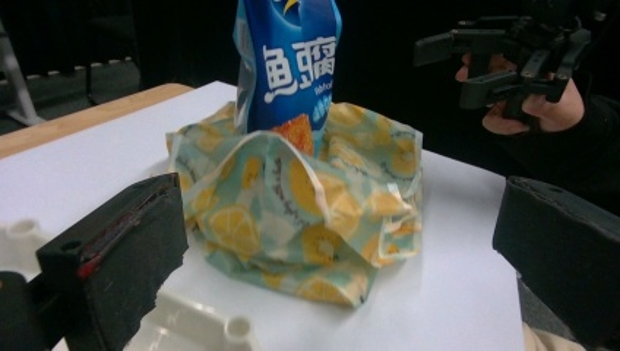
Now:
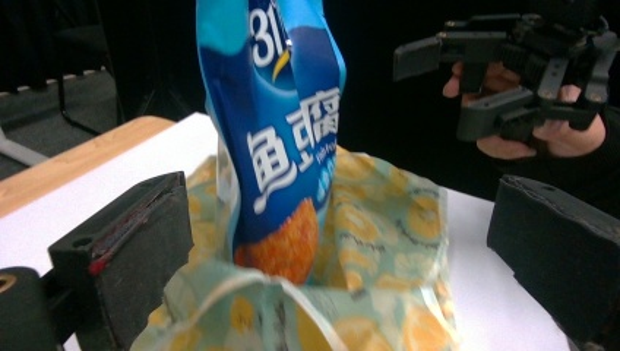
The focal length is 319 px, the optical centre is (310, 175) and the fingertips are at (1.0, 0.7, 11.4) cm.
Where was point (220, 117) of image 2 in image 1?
[245, 24]
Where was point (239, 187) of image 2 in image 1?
[255, 80]
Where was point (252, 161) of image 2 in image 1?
[265, 66]
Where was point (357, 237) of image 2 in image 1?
[344, 160]
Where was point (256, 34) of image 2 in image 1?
out of view
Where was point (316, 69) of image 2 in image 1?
[318, 19]
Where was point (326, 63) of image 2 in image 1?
[327, 17]
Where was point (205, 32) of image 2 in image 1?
out of view
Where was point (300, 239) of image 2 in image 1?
[298, 145]
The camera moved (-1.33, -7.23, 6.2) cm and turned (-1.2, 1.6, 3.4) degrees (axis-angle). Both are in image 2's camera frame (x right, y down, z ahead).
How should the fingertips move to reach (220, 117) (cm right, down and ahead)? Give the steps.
In image 1: (245, 24)
Lens distortion: small
Corrected for the turn = (245, 24) rotated by (1.2, -1.6, -3.4) degrees = (226, 19)
Shift in y = 19 - 117 = -98 px
Pixels from centre = 19 - 175 = -156 px
Depth = (focal length · move down - pixels from centre · move ahead) / shift = (319 · (-7.23) - (-156) · 6.2) / (-98) = (-2306.37 - (-967.2)) / (-98) = -1339.17 / (-98) = 13.7 cm
Right of the camera = (x - centre x) · depth / focal length = (220 - 310) · 13.7 / 319 = -3.9 cm
Down from the camera = (y - centre y) · depth / focal length = (117 - 175) · 13.7 / 319 = -2.5 cm
Offset = (right, down, depth) - fingertips = (-3.9, -2.5, 13.7) - (1.0, 0.7, 11.4) = (-4.9, -3.2, 2.3) cm
Between the fingers? no
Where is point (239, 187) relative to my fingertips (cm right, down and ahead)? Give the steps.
In image 1: (255, 80)
Lens distortion: small
Corrected for the turn = (255, 80) rotated by (1.2, -1.6, -3.4) degrees = (240, 76)
Shift in y = 76 - 187 = -111 px
Pixels from centre = 76 - 175 = -99 px
Depth = (focal length · move down - pixels from centre · move ahead) / shift = (319 · (-7.23) - (-99) · 6.2) / (-111) = (-2306.37 - (-613.8)) / (-111) = -1692.57 / (-111) = 15.2 cm
Right of the camera = (x - centre x) · depth / focal length = (239 - 310) · 15.2 / 319 = -3.4 cm
Down from the camera = (y - centre y) · depth / focal length = (187 - 175) · 15.2 / 319 = 0.6 cm
Offset = (right, down, depth) - fingertips = (-3.4, 0.6, 15.2) - (1.0, 0.7, 11.4) = (-4.4, -0.1, 3.8) cm
Between the fingers? no
